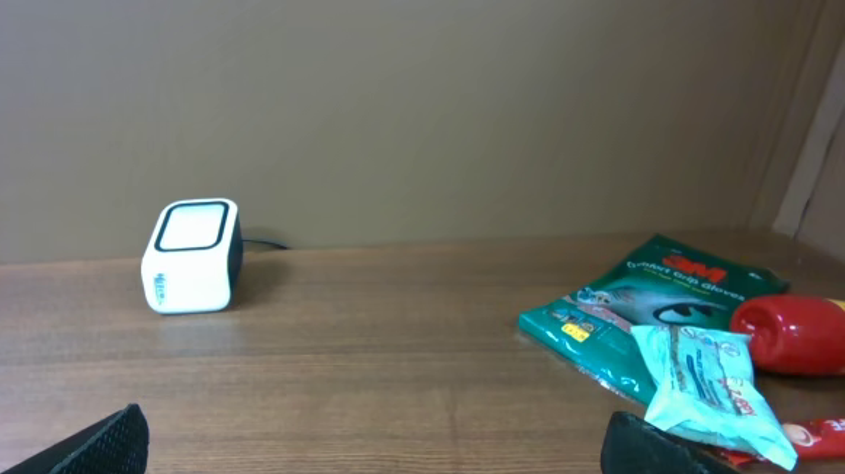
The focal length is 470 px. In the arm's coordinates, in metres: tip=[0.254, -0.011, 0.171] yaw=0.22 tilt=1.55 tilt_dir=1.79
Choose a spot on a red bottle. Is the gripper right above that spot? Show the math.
Red bottle: at (794, 324)
Where the gripper would land: below the picture
Offset right in the picture ≈ 0.306 m
Offset up in the picture ≈ 0.223 m
Picture right, in the arm's axes = (cos(yaw), sin(yaw)) = (cos(0.22), sin(0.22)) = (0.976, 0.218)
Picture up, in the arm's axes = (-sin(yaw), cos(yaw)) = (-0.218, 0.976)
Move = offset right × picture right + offset up × picture up = 0.306 × (0.976, 0.218) + 0.223 × (-0.218, 0.976) = (0.250, 0.284) m
New position = tip + move = (0.254, -0.011) + (0.250, 0.284) = (0.504, 0.273) m
Distance to move = √(0.250² + 0.284²) = 0.378 m
Lined up (within 0.02 m)? 0.378 ≥ 0.02, so no
